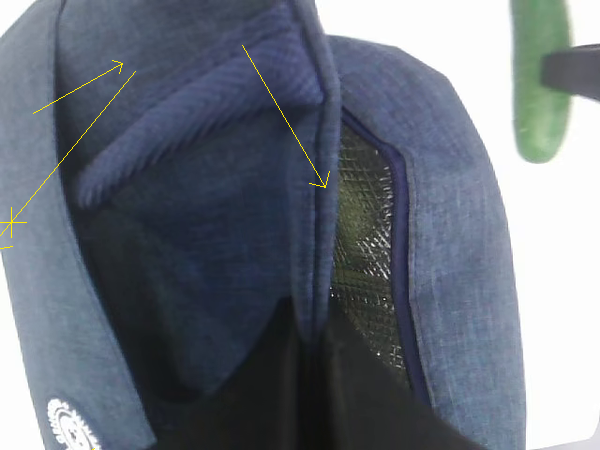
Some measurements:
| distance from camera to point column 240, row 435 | 63 millimetres. |
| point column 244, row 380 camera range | 79 millimetres. |
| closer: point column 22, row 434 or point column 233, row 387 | Point column 233, row 387. |
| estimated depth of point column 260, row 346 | 91 millimetres. |
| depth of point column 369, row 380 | 80 millimetres. |
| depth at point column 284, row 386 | 78 millimetres. |
